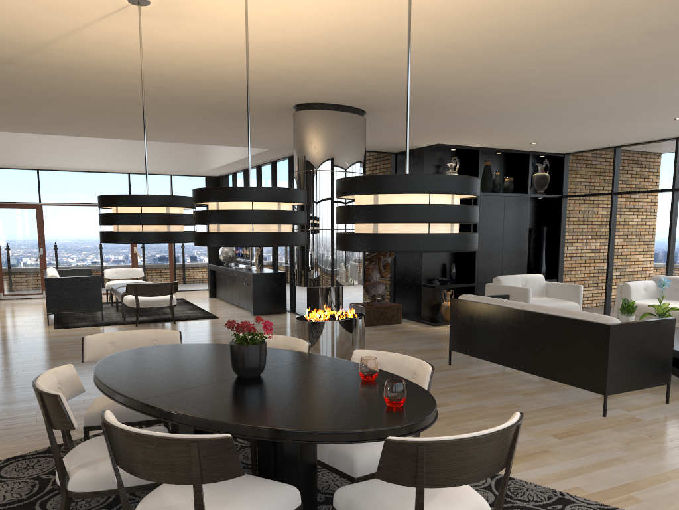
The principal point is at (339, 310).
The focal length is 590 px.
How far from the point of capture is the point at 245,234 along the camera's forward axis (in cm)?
255

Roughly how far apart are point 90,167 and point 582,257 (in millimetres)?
9869

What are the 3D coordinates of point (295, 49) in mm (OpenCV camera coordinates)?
(-309, -1828, 4096)

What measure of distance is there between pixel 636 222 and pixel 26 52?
8119mm

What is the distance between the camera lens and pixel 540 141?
27.5 ft

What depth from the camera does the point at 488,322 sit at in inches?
231

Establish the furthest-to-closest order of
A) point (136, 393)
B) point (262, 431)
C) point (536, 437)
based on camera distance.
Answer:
point (536, 437)
point (136, 393)
point (262, 431)

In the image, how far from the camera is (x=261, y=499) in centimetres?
233

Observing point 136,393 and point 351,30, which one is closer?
point 136,393

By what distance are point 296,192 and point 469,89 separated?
10.9 feet

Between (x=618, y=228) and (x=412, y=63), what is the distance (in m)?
5.96

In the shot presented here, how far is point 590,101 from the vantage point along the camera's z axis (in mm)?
5796

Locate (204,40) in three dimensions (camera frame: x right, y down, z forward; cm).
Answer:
(-90, -180, 389)

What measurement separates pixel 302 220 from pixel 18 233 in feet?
38.5

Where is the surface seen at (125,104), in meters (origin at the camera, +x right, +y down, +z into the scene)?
(-2.16, -2.09, 5.92)

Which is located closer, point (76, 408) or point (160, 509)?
point (160, 509)

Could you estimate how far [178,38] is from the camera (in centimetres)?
385

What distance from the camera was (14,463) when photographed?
147 inches

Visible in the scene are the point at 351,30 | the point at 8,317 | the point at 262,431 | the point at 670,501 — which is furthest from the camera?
the point at 8,317

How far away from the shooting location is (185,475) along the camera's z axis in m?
2.02

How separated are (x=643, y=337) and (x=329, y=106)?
3613 mm

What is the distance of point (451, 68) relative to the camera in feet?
15.1

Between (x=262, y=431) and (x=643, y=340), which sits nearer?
(x=262, y=431)
